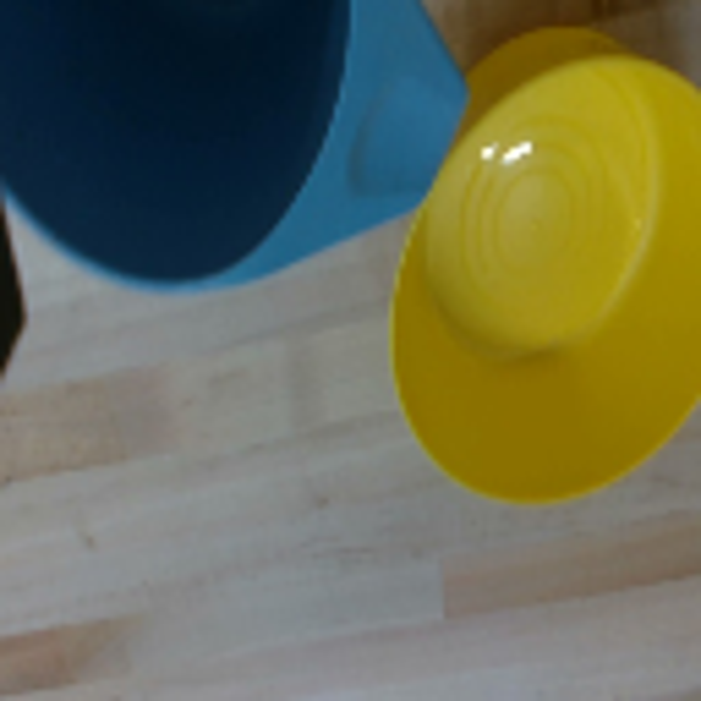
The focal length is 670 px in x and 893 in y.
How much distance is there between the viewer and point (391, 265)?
0.252 metres

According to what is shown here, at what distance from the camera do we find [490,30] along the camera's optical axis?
216mm

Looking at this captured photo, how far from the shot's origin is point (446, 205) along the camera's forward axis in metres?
0.240

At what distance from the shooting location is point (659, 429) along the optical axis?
0.779ft

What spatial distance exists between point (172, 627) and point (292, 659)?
0.207ft

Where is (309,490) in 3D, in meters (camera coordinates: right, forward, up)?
(-0.019, 0.303, -0.047)

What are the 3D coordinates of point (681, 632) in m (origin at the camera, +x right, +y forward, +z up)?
(0.172, 0.355, -0.111)

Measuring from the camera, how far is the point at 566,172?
237mm

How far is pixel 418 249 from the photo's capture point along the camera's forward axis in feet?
0.788

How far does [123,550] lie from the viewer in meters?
0.315

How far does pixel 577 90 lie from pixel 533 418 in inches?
3.53

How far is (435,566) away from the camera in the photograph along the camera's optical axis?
328 millimetres

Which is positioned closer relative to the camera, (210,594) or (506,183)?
(506,183)

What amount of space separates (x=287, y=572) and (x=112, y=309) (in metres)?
0.129

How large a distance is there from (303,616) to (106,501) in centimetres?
10.5

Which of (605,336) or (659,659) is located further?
(659,659)

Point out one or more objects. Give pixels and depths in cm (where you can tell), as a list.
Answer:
- yellow bowl (550,276): 25.4 cm
- blue cup (188,134)
